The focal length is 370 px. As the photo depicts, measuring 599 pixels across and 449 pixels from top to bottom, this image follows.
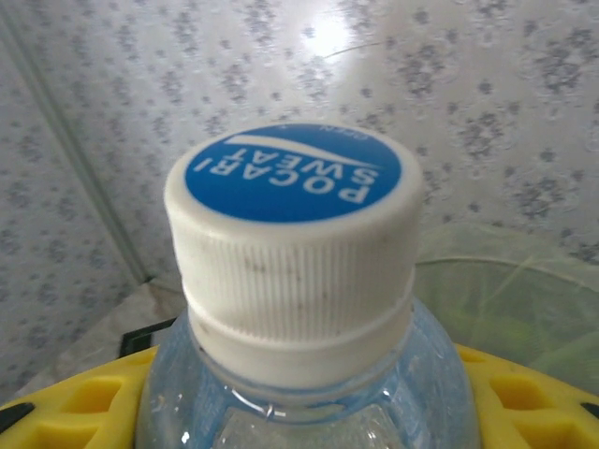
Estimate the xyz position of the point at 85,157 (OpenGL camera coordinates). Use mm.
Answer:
(-432, 135, -728)

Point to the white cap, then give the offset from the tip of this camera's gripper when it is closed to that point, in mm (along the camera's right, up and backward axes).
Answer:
(295, 234), offset (-2, 34, 42)

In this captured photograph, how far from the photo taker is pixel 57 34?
576 mm

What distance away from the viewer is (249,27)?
41.3 cm

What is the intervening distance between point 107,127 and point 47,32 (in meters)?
0.164

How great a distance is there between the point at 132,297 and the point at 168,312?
0.123 meters

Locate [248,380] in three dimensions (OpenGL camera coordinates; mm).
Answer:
(-9, -28, -65)

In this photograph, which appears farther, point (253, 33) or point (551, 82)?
point (253, 33)

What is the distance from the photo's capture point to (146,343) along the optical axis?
0.635 m

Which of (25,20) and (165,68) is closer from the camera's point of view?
(165,68)

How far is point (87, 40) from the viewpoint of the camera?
0.552 meters

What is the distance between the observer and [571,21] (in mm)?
281

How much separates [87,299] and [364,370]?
0.882m

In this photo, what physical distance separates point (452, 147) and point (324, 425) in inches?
14.48

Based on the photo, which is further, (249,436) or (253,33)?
(253,33)

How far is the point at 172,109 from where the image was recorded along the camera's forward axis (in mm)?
546

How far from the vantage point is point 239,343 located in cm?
6.1

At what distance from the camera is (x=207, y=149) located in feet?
0.237
